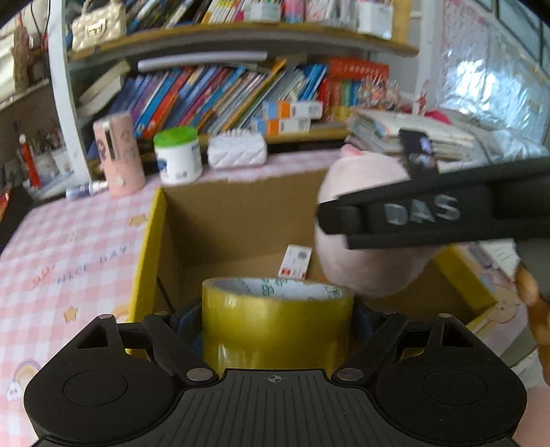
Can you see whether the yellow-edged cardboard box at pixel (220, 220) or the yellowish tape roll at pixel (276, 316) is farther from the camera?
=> The yellow-edged cardboard box
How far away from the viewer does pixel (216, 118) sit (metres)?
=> 0.597 metres
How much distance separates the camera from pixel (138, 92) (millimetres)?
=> 483 millimetres
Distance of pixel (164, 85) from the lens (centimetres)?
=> 49.6 centimetres
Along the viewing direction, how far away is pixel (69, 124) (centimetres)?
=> 38.6 centimetres
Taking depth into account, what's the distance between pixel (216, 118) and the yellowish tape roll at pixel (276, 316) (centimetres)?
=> 62.7 centimetres
